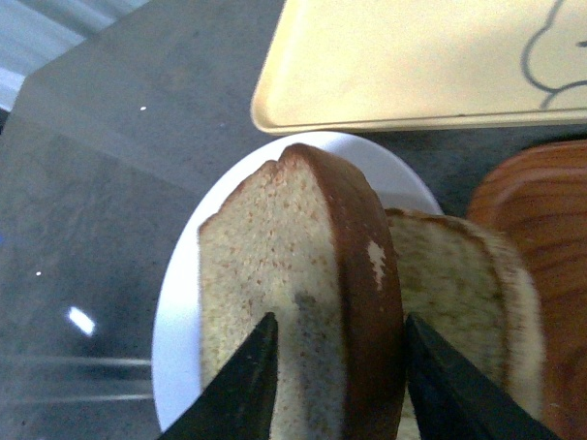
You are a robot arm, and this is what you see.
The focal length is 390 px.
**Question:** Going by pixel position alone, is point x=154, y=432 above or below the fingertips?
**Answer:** below

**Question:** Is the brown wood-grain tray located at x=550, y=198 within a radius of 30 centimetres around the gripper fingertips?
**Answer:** yes

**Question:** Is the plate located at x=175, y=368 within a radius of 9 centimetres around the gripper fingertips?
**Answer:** no

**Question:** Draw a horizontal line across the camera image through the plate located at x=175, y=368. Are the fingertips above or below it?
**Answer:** above

